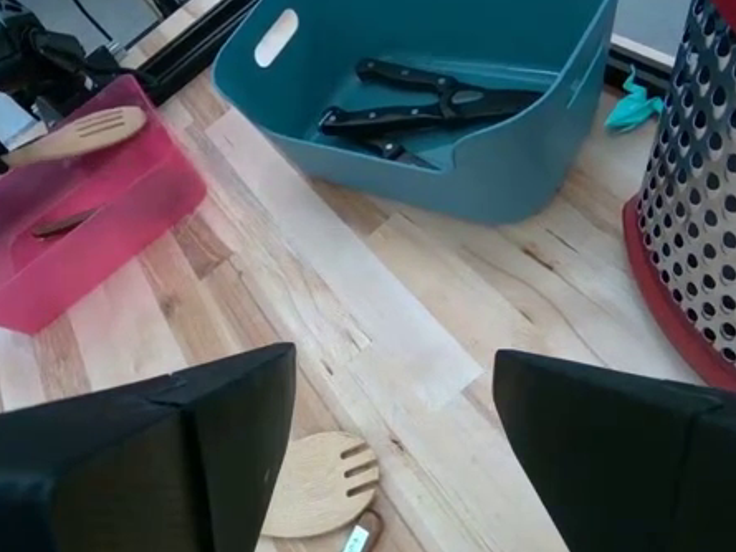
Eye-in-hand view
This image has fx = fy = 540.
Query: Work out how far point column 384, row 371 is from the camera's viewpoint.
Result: ~14.6 in
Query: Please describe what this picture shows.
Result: A gripper's two dark fingers are above a light wooden surface that holds a pink bin and a teal bin containing utensils, a slotted wooden utensil, and a perforated metal container with a red base.
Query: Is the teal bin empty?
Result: No, the teal bin holds black-handled utensils.
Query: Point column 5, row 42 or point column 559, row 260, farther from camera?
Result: Point column 5, row 42
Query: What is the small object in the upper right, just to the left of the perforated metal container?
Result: A small turquoise frog-like figure
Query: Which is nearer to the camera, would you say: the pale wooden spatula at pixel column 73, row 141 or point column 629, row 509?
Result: Point column 629, row 509
